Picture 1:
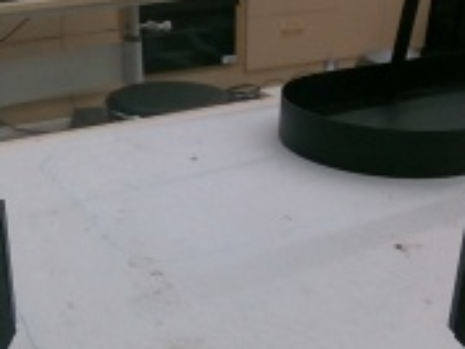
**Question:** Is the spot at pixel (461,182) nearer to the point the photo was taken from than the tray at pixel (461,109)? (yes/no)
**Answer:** Yes.

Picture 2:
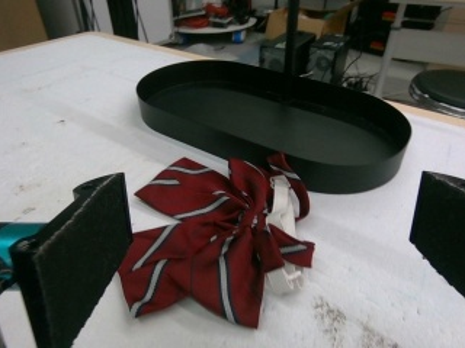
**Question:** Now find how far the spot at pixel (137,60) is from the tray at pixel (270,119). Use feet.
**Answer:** About 0.9ft.

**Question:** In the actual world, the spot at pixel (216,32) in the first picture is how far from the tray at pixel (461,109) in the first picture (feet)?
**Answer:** About 7.5ft.

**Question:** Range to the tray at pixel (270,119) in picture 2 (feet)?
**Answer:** About 1.1ft.

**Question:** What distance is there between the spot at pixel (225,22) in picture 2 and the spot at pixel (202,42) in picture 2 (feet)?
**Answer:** About 0.9ft.

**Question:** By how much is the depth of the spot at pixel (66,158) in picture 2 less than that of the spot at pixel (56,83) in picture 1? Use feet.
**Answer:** 5.4ft.

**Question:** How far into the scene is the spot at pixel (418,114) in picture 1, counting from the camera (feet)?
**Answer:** About 1.6ft.

